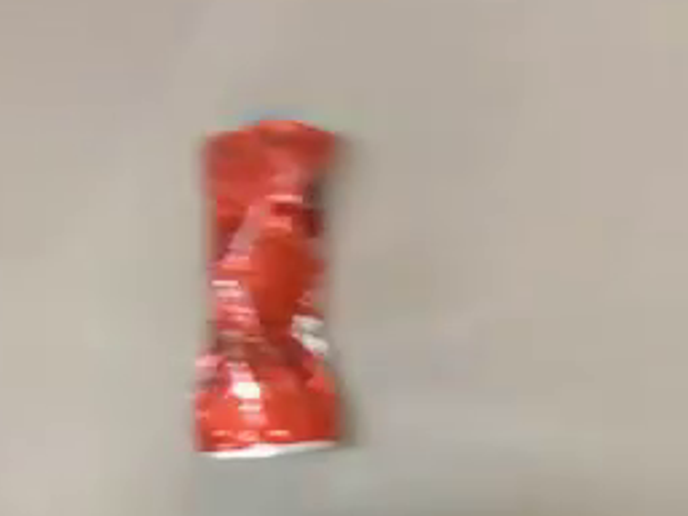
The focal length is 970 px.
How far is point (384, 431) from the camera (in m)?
0.364
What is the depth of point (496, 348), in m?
0.356
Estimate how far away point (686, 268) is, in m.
0.339
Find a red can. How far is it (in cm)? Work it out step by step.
Position in the image: (269, 319)
Edges: (270, 121), (270, 453)
Apparent size = 453 - 121 = 332 px
Real size ~ 11.5 cm
Distance from the camera = focal length * real size / apparent size = 970 * 11.5 / 332 = 33.6 cm
